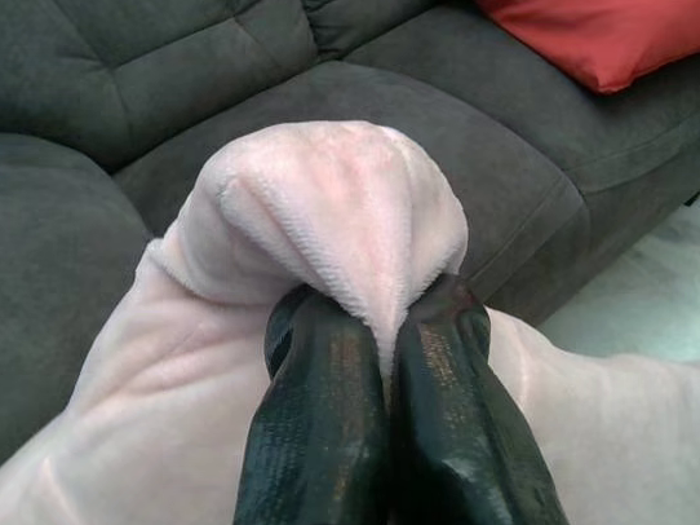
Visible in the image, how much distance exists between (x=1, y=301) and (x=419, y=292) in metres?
0.417

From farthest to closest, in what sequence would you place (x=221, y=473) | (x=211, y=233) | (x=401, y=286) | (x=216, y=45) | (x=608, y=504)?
(x=216, y=45)
(x=608, y=504)
(x=221, y=473)
(x=211, y=233)
(x=401, y=286)

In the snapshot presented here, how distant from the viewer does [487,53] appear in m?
0.824

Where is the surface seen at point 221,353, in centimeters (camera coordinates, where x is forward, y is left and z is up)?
(12.5, 3.1, -2.2)

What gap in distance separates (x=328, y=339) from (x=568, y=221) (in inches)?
26.44

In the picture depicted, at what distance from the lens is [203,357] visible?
0.413 feet

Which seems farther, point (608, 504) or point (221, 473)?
point (608, 504)

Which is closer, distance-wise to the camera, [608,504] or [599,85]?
[608,504]

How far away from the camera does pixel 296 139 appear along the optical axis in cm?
9.3

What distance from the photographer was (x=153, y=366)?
0.130 metres

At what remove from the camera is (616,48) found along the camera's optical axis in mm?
695

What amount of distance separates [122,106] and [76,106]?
0.203 ft

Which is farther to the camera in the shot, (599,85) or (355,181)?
(599,85)

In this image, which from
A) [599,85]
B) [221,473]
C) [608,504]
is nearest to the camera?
[221,473]

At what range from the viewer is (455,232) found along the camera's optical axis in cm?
10.2

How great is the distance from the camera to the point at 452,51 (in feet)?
2.797

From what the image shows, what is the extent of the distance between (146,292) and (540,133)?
26.65 inches

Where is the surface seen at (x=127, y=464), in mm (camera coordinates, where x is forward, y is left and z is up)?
(125, 55, -50)

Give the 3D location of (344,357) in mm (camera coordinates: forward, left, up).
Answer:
(66, 1, -12)

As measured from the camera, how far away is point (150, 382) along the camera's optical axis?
0.422 feet

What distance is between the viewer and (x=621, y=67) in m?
0.689

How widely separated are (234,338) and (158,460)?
35 millimetres

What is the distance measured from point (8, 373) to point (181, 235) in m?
0.308
